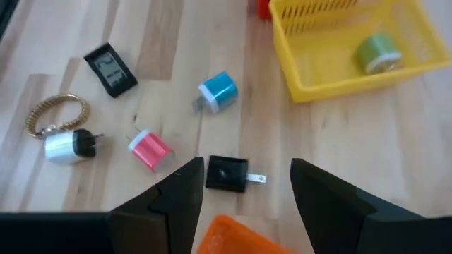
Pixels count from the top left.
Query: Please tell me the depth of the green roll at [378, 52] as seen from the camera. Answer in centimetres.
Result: Approximately 25.0 cm.
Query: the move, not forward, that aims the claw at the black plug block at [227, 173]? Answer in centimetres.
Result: Left by 0.9 cm and down by 5.7 cm.
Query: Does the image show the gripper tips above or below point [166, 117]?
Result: Below.
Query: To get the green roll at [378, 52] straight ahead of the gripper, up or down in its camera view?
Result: Up.
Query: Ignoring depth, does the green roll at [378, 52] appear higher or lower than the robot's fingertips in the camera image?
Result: Higher.
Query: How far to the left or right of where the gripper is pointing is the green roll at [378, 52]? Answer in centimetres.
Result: Right by 15.7 cm.
